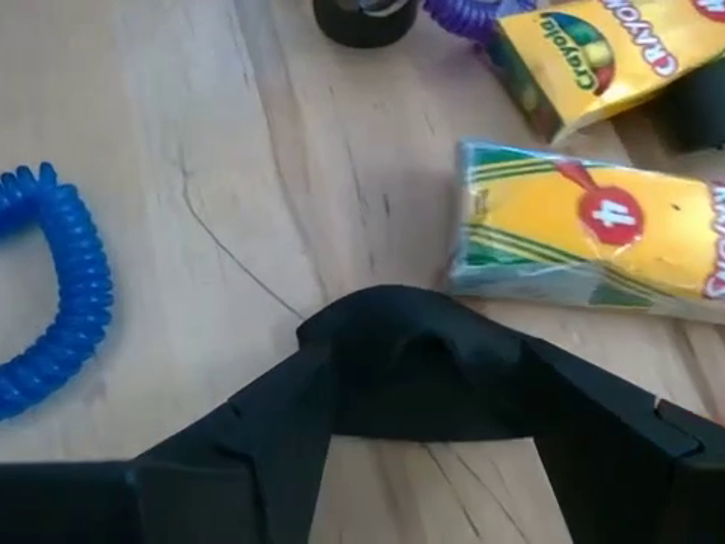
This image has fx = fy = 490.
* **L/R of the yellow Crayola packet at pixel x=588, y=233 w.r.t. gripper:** right
